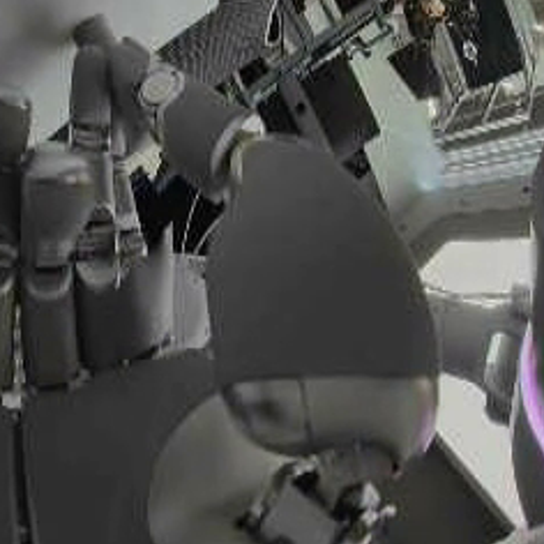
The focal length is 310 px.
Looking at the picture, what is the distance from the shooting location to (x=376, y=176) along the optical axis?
3.561 meters

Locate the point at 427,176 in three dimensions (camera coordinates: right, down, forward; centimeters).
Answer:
(190.3, -79.8, 352.8)

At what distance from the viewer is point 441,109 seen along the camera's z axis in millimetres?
3075

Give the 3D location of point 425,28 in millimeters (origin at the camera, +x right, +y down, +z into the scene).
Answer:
(1431, -1516, 2218)

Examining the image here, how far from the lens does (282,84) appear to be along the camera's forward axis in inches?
41.48

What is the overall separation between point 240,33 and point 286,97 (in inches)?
31.74

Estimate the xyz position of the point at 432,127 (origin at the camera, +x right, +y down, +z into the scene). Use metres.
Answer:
(1.906, -1.177, 3.264)

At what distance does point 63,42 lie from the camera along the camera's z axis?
91mm

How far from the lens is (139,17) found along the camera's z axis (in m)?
0.124

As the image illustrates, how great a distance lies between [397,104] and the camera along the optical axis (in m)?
3.226

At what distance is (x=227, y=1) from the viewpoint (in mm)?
202

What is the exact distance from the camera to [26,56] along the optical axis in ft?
0.258

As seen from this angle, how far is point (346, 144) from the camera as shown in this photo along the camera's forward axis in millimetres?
1171
